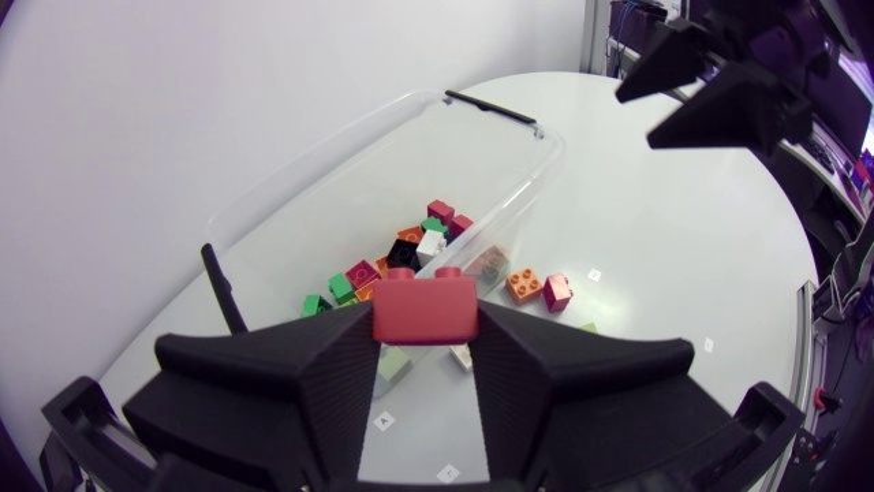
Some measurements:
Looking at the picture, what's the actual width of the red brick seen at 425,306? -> Looks like 2.0cm.
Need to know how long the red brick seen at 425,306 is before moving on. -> I'd say 3.1cm.
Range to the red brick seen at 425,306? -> Close to 8.8cm.
